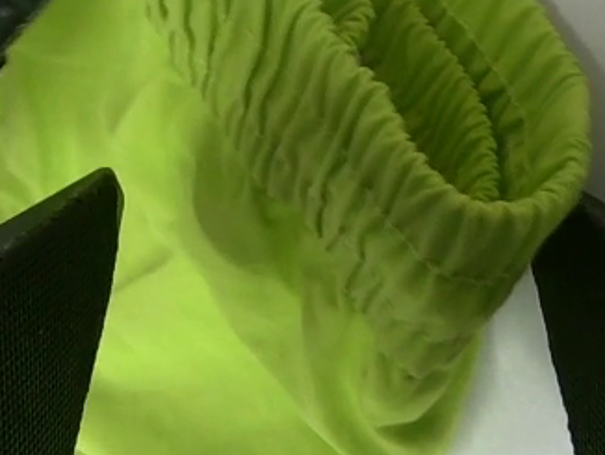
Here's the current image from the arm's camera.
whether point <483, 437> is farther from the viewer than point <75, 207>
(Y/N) Y.
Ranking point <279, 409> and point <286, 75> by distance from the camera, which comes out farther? point <279, 409>
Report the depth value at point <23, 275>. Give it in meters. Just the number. 0.110
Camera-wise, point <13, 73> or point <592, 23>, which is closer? point <592, 23>
